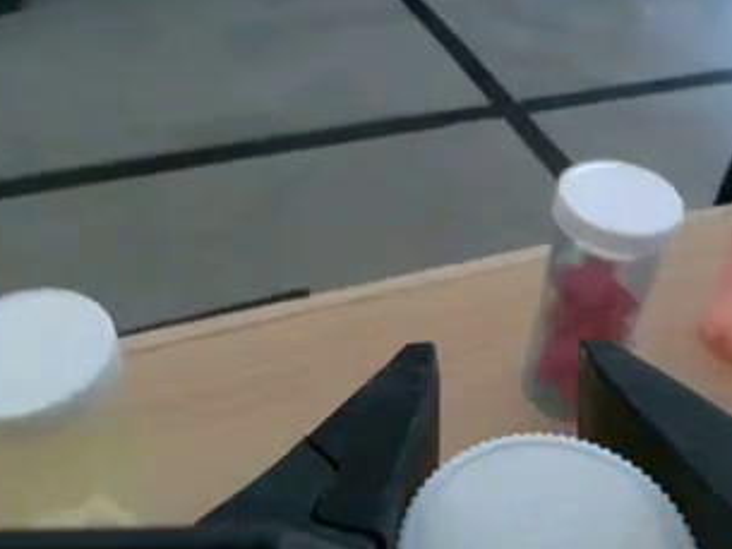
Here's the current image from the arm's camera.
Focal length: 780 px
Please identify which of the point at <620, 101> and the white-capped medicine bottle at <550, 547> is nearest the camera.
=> The white-capped medicine bottle at <550, 547>, by the look of it.
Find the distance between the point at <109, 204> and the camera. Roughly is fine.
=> The camera is 1.7 meters from the point at <109, 204>.
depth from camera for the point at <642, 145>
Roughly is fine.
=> The depth is 1.9 meters.
